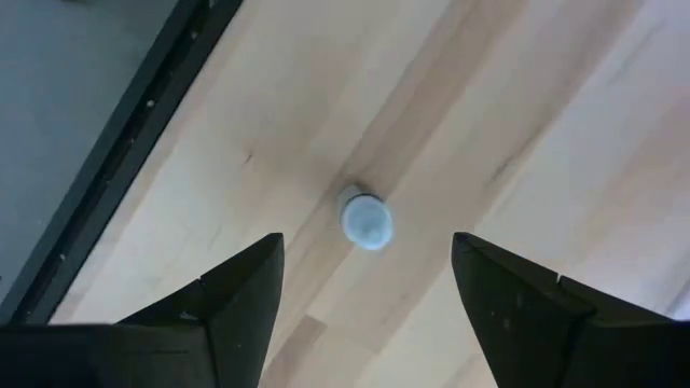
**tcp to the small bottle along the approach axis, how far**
That'd be 2.1 cm.

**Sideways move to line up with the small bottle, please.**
Maybe 0.3 cm left.

